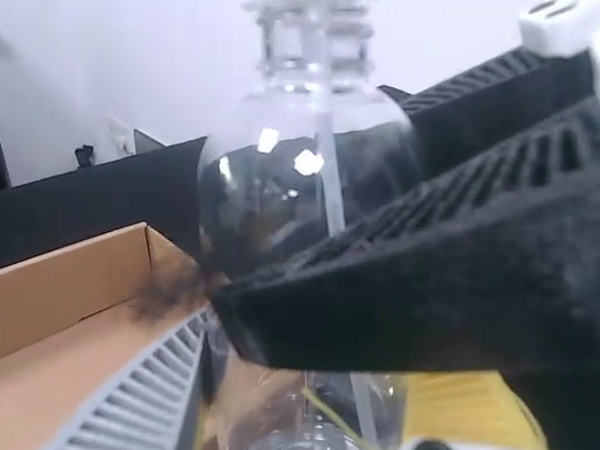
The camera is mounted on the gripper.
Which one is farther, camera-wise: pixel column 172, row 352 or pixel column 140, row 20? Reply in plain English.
Between pixel column 172, row 352 and pixel column 140, row 20, the object deeper in the scene is pixel column 140, row 20.
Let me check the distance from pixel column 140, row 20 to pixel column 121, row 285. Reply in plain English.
Measured in 3D, the distance from pixel column 140, row 20 to pixel column 121, row 285 is 0.986m.
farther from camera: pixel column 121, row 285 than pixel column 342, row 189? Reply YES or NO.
YES
